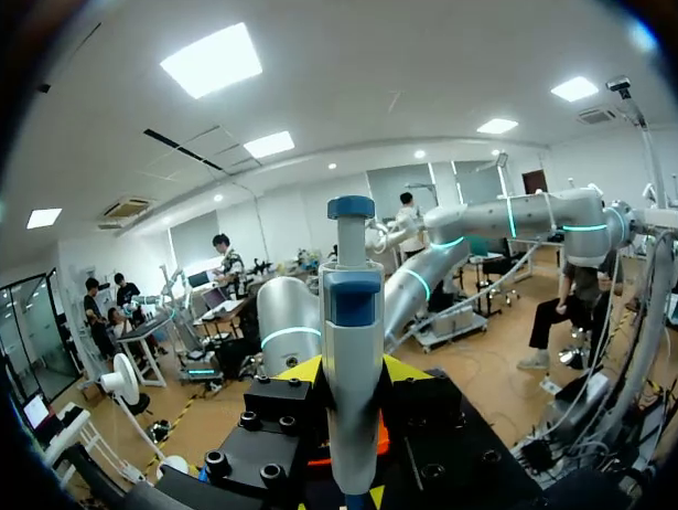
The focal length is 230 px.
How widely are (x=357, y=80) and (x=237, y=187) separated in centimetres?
301.9

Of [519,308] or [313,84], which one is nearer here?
[313,84]

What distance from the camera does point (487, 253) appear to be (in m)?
2.19

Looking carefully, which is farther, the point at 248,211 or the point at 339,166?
the point at 248,211

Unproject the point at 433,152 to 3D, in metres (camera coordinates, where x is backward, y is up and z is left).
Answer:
(-4.338, 2.192, -1.967)

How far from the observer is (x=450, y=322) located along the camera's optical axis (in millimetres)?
2035

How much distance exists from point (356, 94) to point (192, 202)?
137.48 inches

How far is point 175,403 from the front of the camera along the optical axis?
67.00 inches

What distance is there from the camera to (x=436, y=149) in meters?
4.09

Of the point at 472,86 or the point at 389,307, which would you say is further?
the point at 472,86

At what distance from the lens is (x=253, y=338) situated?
2.17 m

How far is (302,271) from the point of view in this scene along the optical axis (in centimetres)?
412.3

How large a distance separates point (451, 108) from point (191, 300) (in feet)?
14.25

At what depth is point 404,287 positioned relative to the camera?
1.610ft

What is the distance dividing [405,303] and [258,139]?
2799 mm

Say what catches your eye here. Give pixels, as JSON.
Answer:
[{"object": "pipette", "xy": [353, 308]}]

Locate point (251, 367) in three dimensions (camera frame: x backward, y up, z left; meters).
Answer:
(-2.327, -1.259, 1.012)

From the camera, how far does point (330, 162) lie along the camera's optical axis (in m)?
4.04
